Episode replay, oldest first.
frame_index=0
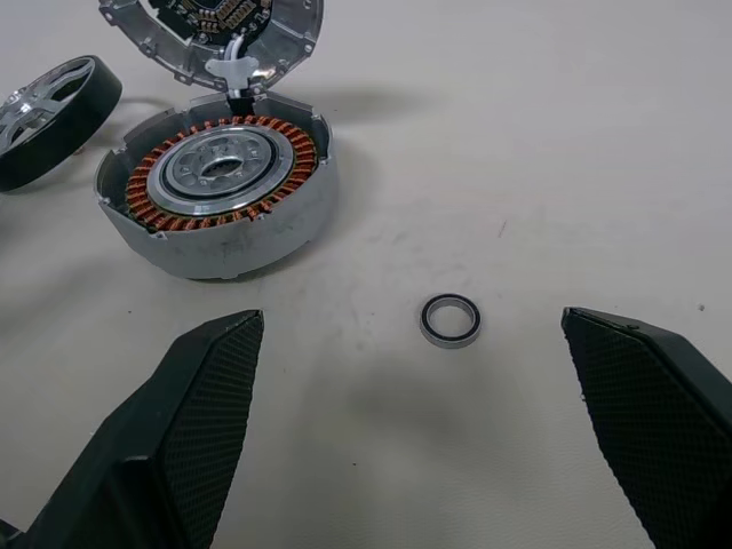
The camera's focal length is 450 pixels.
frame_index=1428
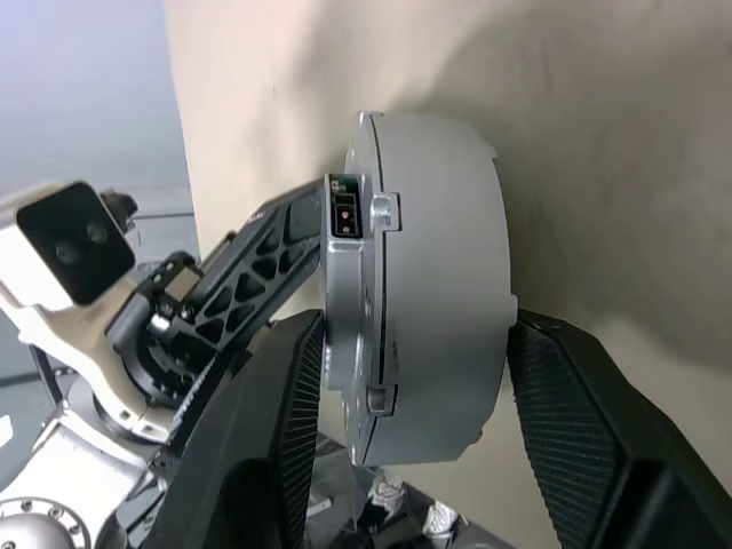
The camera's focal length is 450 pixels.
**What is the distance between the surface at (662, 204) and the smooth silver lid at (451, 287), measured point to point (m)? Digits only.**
0.045

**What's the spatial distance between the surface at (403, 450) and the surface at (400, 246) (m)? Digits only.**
0.049

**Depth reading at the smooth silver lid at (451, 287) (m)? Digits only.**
0.083

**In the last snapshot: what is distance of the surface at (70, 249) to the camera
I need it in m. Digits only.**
0.157

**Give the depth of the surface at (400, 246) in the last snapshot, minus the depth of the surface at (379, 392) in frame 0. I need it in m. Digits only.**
-0.055

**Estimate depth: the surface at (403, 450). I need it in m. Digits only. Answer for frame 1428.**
0.103

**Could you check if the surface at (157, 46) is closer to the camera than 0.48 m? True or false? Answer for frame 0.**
true

